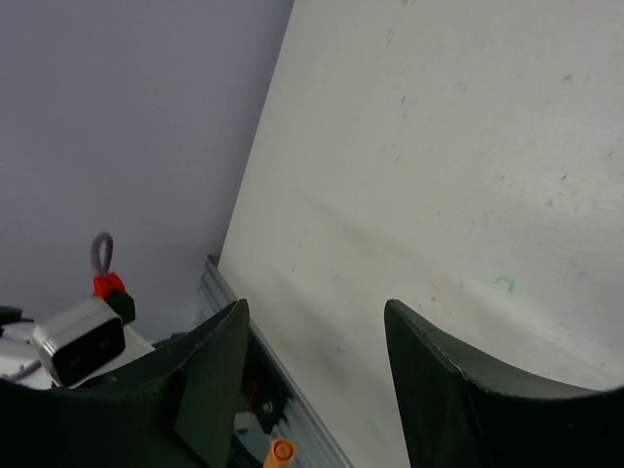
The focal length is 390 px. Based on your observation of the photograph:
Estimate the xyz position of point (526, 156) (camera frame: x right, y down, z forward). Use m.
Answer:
(0.150, -0.061, 0.276)

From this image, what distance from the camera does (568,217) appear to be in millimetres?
246

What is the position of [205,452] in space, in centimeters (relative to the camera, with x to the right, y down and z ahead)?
(-2.7, 5.0, 9.0)

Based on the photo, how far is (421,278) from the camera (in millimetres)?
336

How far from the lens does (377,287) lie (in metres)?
0.379

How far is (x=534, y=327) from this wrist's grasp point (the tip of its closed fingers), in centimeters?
18.3

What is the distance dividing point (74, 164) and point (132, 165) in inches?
3.31

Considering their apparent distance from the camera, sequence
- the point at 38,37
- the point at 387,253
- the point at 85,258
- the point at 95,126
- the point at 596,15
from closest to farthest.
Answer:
1. the point at 596,15
2. the point at 387,253
3. the point at 38,37
4. the point at 95,126
5. the point at 85,258

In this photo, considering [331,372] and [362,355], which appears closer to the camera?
[362,355]

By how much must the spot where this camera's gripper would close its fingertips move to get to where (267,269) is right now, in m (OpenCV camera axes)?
(-0.077, 0.026, 0.426)

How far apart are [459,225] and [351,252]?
0.447ft

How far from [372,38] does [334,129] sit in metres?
0.112

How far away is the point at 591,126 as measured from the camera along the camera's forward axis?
0.798 feet

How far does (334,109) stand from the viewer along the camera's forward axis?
19.29 inches

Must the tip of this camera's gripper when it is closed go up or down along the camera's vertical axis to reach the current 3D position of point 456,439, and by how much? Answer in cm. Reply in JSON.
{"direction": "down", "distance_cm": 2.0}

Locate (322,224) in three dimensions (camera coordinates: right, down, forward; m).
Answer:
(0.003, -0.019, 0.474)

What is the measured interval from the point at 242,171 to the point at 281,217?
0.233 m

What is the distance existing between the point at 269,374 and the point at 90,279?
1.333 feet

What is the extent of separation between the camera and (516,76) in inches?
11.49

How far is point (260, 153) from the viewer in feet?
2.159

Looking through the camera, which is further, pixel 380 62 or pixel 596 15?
pixel 380 62

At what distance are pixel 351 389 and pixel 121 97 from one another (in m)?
0.559

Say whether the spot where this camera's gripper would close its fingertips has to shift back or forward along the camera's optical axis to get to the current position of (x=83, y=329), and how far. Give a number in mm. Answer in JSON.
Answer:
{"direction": "forward", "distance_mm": 69}

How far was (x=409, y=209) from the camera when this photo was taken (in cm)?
36.1

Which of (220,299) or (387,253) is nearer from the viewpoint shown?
(387,253)

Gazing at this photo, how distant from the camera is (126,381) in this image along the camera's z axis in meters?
0.070

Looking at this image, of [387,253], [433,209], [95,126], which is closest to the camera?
[433,209]
